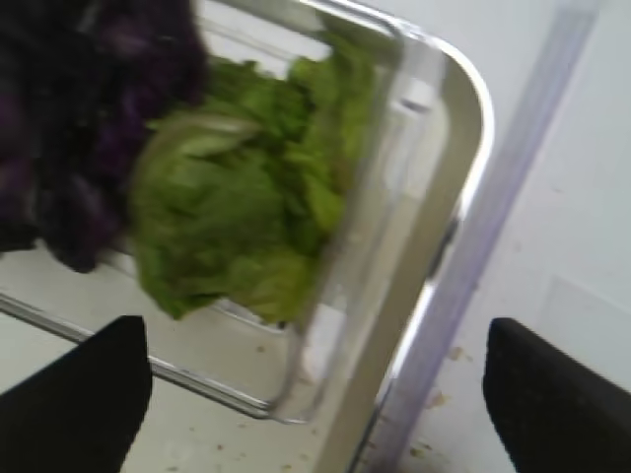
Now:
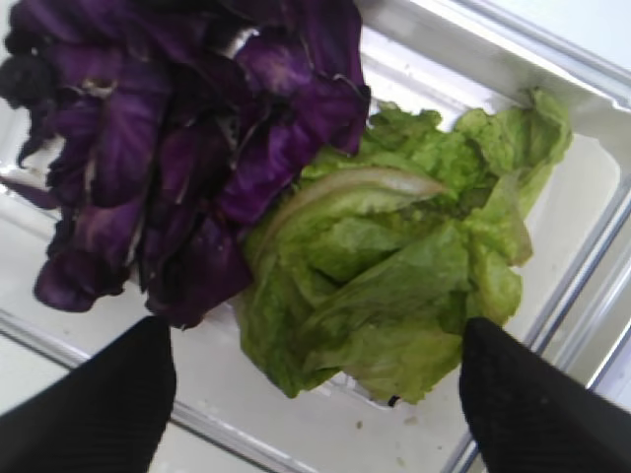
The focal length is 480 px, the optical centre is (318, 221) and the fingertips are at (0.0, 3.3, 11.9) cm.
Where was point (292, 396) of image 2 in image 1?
[177, 319]
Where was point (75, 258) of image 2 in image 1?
out of view
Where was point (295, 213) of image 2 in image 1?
[147, 160]
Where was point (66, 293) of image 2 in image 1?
out of view
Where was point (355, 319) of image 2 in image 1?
[225, 251]
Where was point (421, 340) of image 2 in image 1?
[286, 264]
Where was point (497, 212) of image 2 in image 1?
[314, 145]
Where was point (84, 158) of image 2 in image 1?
out of view
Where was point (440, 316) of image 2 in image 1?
[291, 240]
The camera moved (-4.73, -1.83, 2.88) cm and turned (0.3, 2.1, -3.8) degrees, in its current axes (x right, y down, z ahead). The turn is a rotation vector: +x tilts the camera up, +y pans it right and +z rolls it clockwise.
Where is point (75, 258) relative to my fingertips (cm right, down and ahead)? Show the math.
Match in image 1: out of view, so can't triangulate
Estimated depth ≈ 15.6 cm
Right of the camera = (x − centre x) × depth / focal length = (75 − 318) × 15.6 / 480 = -7.9 cm
Down from the camera = (y − centre y) × depth / focal length = (258 − 221) × 15.6 / 480 = 1.2 cm
From the fingertips = (right, down, depth) − fingertips = (-7.9, 1.2, 15.6) − (0.0, 3.3, 11.9) = (-7.9, -2.1, 3.7) cm
Would closing now pinch that exact spot? no
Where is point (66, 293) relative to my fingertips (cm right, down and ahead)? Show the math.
Match in image 1: out of view, so can't triangulate
Estimated depth ≈ 14.9 cm
Right of the camera = (x − centre x) × depth / focal length = (66 − 318) × 14.9 / 480 = -7.8 cm
Down from the camera = (y − centre y) × depth / focal length = (293 − 221) × 14.9 / 480 = 2.2 cm
From the fingertips = (right, down, depth) − fingertips = (-7.8, 2.2, 14.9) − (0.0, 3.3, 11.9) = (-7.8, -1.1, 3.0) cm
Would closing now pinch that exact spot? no
